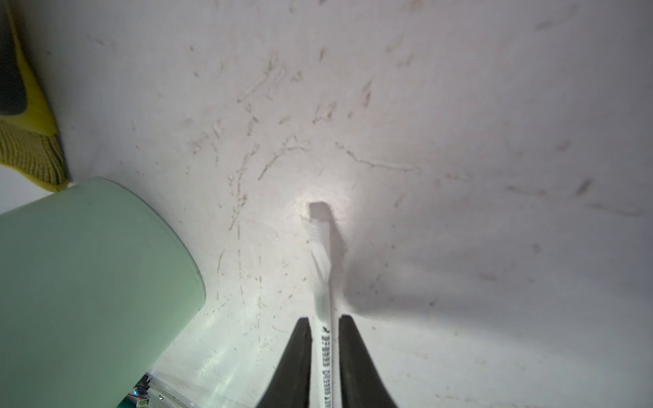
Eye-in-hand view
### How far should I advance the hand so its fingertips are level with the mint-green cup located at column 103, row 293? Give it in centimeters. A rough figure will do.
about 1 centimeter

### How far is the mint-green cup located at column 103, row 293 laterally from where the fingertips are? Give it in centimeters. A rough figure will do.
left: 10 centimeters

